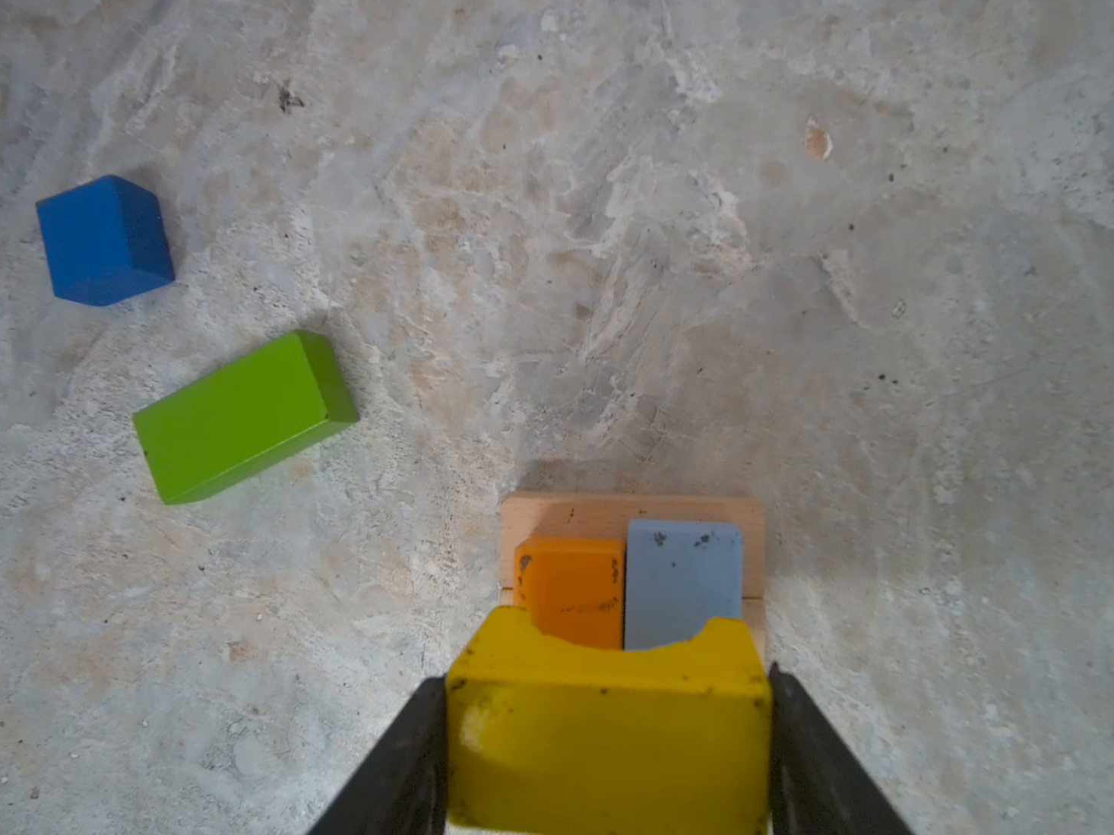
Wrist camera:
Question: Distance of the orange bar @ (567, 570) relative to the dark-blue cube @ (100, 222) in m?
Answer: 0.181 meters

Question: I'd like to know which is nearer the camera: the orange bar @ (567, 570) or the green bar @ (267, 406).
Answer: The orange bar

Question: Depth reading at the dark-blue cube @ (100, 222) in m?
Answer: 0.163 meters

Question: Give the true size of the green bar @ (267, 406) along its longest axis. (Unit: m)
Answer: 0.063 meters

